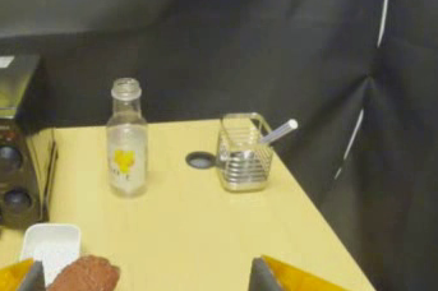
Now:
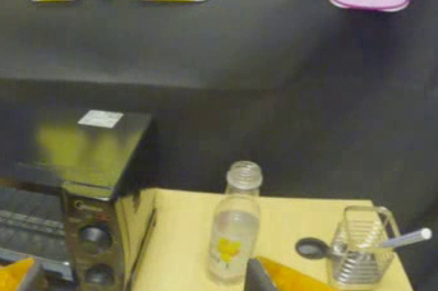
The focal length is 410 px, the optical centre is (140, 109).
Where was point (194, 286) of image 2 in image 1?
[102, 202]
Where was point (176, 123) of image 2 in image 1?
[62, 64]
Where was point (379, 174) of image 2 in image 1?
[253, 94]
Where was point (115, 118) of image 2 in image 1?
[8, 60]
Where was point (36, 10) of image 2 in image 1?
out of view
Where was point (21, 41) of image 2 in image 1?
out of view
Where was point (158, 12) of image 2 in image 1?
out of view
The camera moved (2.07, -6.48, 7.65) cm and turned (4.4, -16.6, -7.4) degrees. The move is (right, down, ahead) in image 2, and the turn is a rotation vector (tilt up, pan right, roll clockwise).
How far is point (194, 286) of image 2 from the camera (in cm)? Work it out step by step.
In image 1: (102, 202)
Lens distortion: too large to triangulate
Depth by eye ~ 49.7 cm
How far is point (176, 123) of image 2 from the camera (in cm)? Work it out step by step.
In image 1: (62, 64)
Lens distortion: too large to triangulate
Depth by eye ~ 79.0 cm
